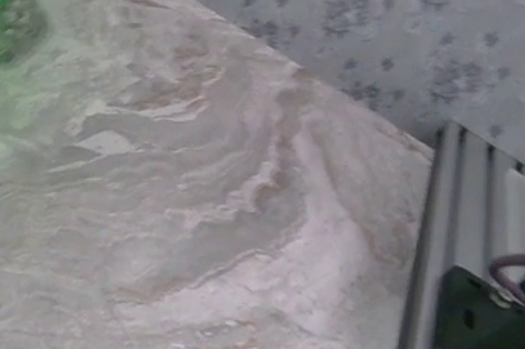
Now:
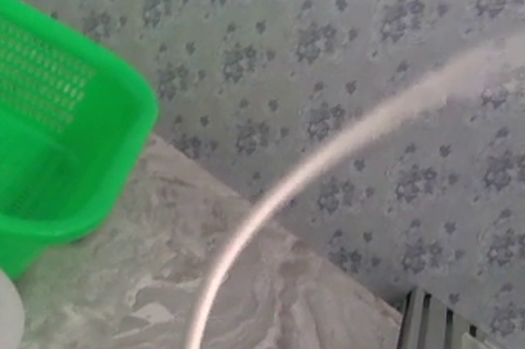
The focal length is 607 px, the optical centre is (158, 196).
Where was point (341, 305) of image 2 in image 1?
[356, 138]
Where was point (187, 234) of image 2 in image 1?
[155, 57]
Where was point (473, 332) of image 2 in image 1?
[520, 169]
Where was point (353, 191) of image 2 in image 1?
[367, 6]
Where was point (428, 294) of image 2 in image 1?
[464, 129]
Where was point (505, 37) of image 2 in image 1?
out of view
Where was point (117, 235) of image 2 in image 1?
[60, 57]
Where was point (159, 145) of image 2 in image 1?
out of view
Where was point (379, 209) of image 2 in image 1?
[401, 26]
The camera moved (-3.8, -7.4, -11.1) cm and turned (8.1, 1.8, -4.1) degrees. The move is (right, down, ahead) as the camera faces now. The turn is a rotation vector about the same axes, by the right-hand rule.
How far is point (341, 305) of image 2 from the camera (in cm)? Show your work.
Match in image 1: (356, 138)
Lens distortion: small
With the camera's turn undone = (356, 138) rotated by (-8.1, -1.8, 4.1) degrees = (335, 238)
Shift in y = 238 - 305 = -67 px
Pixels from centre = 238 - 196 = 42 px
Depth = (focal length * move down - pixels from centre * move ahead) / shift = (607 * (-7.4) - 42 * (-11.1)) / (-67) = (-4491.8 - (-466.2)) / (-67) = -4025.6 / (-67) = 60.1 cm
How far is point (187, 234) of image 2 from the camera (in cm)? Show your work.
Match in image 1: (155, 57)
Lens distortion: small
With the camera's turn undone = (155, 57) rotated by (-8.1, -1.8, 4.1) degrees = (143, 144)
Shift in y = 144 - 234 = -90 px
Pixels from centre = 144 - 196 = -52 px
Depth = (focal length * move down - pixels from centre * move ahead) / shift = (607 * (-7.4) - (-52) * (-11.1)) / (-90) = (-4491.8 - 577.2) / (-90) = -5069 / (-90) = 56.3 cm
